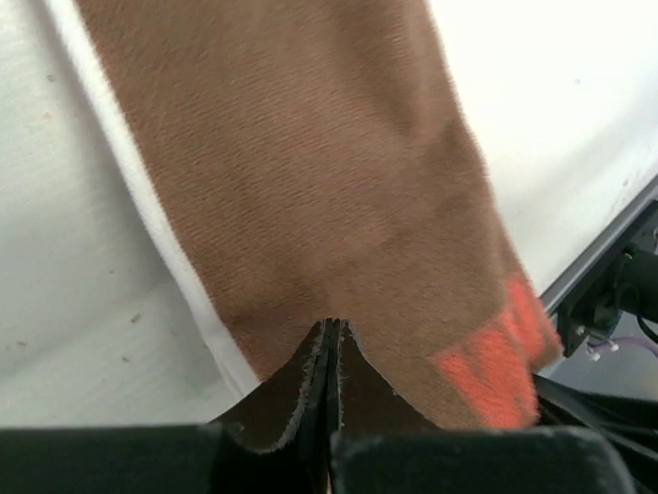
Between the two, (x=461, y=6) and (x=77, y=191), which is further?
(x=461, y=6)

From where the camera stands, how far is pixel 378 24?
0.538ft

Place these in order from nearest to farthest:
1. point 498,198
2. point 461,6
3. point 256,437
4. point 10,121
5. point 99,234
point 256,437, point 10,121, point 99,234, point 461,6, point 498,198

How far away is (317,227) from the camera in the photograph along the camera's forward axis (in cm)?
16.0

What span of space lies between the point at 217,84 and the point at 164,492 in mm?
130

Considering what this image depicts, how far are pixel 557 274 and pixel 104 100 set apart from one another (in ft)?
1.20

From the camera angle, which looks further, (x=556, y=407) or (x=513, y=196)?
(x=513, y=196)

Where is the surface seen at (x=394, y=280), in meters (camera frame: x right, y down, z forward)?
(0.023, 0.011, 0.164)

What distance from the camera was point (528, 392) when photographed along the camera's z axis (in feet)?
0.52

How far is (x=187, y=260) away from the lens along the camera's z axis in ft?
0.49

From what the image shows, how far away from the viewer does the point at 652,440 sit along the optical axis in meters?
0.15

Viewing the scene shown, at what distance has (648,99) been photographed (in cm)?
39.5

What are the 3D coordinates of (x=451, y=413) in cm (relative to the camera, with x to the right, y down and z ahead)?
(3.9, 5.3, 15.1)

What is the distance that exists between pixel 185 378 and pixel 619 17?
0.35 metres

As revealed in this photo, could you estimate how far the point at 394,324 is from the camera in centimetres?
16.0

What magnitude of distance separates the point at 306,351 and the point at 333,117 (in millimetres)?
85

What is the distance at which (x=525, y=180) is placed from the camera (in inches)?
12.04

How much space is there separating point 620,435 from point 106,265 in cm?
17.9

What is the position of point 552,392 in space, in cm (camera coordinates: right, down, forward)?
(8.1, 5.3, 16.8)

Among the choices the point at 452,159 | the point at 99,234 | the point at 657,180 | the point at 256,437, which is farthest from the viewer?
the point at 657,180

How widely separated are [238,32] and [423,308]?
105 millimetres

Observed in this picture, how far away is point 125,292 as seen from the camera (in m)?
0.16
